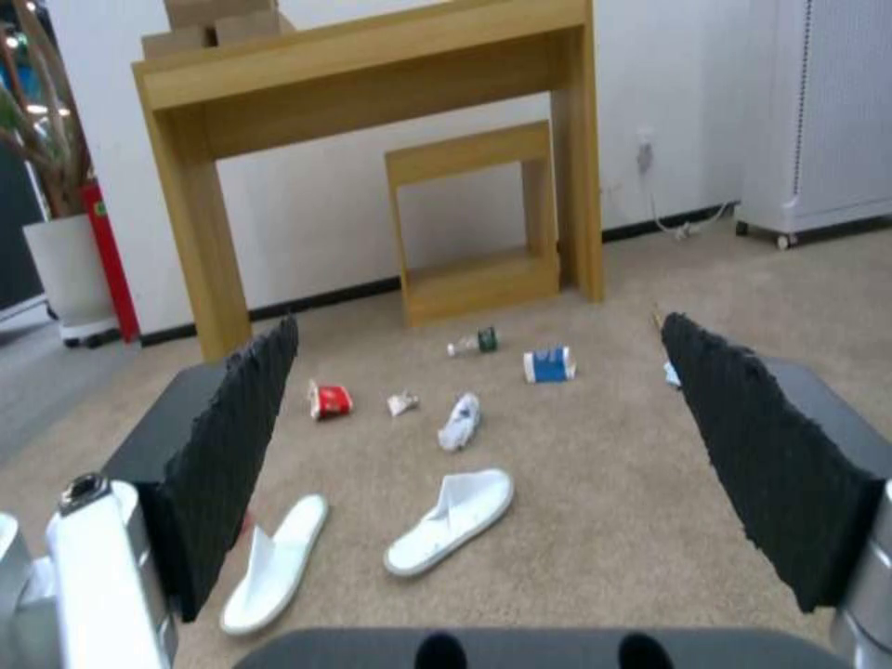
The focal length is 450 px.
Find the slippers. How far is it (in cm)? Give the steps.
Location: (451, 518)
Opposite edges: (383, 560), (507, 473)
Size in pixels = sqrt((507 - 383)^2 + (560 - 473)^2) = 151 px
Actual size: about 25.0 cm
Distance = focal length * actual size / size in pixels = 450 * 25.0 / 151 = 74.5 cm
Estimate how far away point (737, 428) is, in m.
0.090
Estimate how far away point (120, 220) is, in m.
1.903
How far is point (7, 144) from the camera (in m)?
1.962
